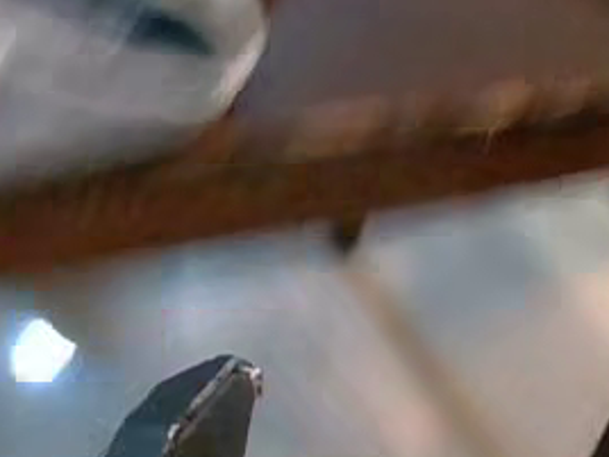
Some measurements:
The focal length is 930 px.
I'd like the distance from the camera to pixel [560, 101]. Depth: 36.9 centimetres.
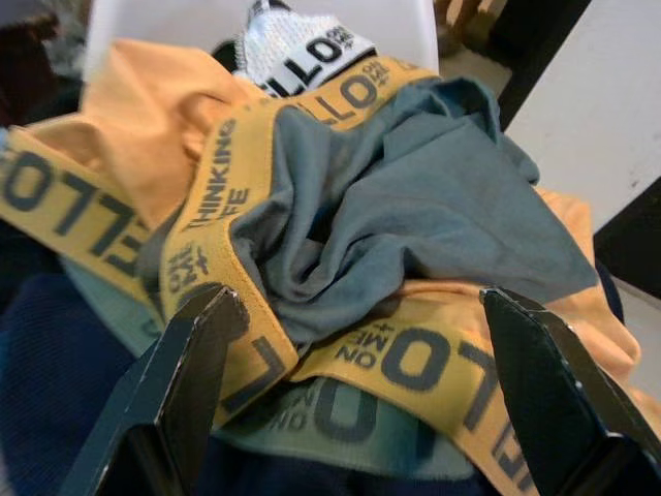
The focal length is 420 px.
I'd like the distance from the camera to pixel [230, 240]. Depth: 12.0 centimetres.
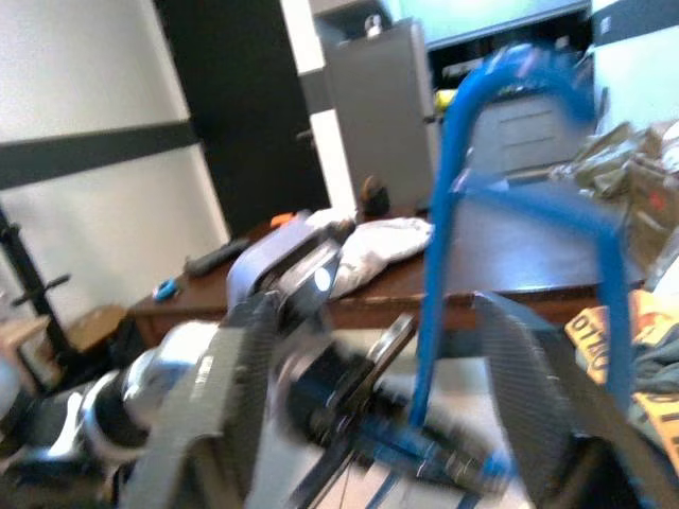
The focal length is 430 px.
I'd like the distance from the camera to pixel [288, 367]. Depth: 21.2 centimetres.
